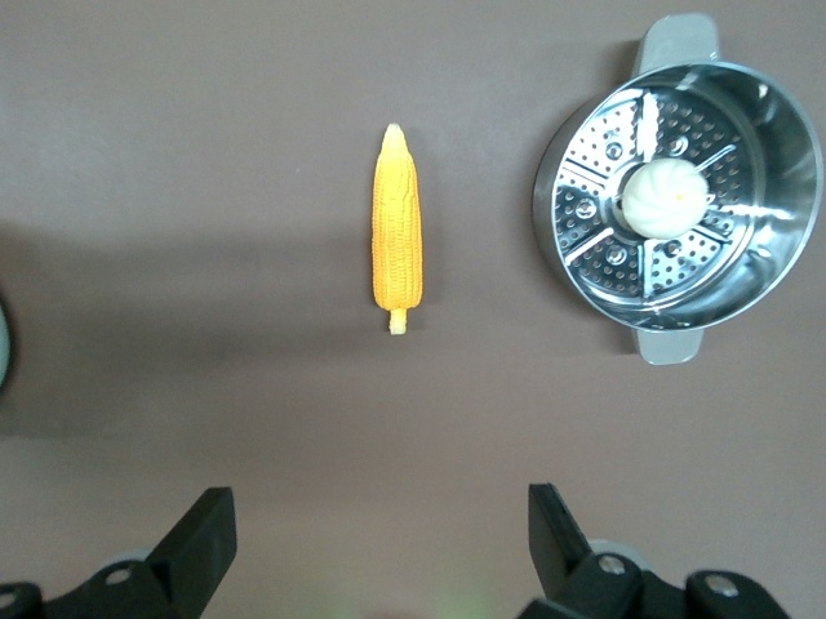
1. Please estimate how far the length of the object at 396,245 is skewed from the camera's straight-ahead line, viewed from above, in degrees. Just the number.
2
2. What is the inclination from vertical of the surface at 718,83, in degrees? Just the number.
10
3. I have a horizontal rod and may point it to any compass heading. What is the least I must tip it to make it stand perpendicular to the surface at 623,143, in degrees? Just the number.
89
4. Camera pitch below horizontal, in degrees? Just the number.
75
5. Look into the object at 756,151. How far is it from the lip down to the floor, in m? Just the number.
0.073
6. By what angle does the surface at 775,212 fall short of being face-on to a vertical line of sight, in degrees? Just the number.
76
